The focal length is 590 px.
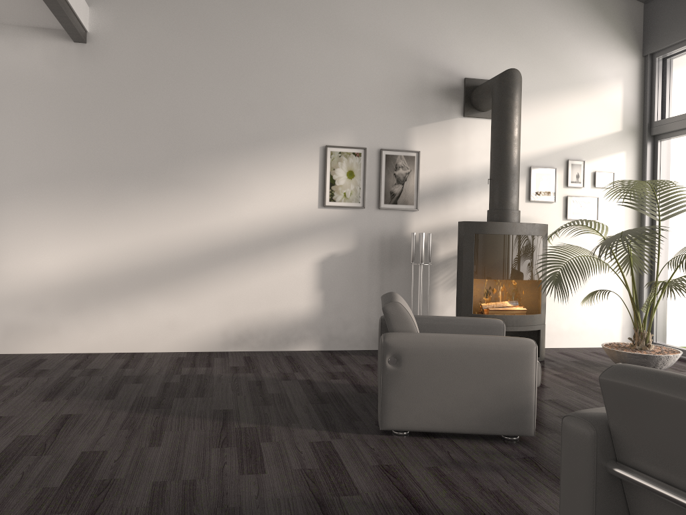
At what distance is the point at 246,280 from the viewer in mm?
5433

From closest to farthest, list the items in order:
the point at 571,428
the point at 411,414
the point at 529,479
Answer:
the point at 571,428 → the point at 529,479 → the point at 411,414

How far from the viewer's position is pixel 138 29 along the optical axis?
525 centimetres

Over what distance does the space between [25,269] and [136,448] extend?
2.84 m

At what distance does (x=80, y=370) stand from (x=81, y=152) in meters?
1.88

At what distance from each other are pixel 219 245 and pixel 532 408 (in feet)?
10.5

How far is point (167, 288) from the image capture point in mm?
5292

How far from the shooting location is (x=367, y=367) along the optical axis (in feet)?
16.1

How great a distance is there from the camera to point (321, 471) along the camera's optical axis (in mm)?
2667

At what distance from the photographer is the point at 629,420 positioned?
1.64m

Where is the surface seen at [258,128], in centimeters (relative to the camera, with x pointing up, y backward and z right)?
(98, -546, -77)

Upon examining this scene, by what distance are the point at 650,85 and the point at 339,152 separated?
11.1 feet

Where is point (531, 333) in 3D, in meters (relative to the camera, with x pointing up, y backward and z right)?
(-0.92, -5.54, 1.76)

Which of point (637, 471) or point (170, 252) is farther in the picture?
point (170, 252)

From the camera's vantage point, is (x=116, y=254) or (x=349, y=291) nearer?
(x=116, y=254)

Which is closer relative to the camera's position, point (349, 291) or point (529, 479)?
point (529, 479)

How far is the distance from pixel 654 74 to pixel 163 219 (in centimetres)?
514

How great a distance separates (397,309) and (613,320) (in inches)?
152

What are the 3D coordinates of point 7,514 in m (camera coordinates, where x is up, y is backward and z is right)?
(-1.03, -2.18, -1.23)

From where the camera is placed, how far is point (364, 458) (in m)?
2.85

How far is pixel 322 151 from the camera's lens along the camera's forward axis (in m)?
5.58

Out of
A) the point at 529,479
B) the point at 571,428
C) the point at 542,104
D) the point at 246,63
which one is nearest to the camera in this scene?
the point at 571,428

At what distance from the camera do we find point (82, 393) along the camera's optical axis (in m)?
3.86
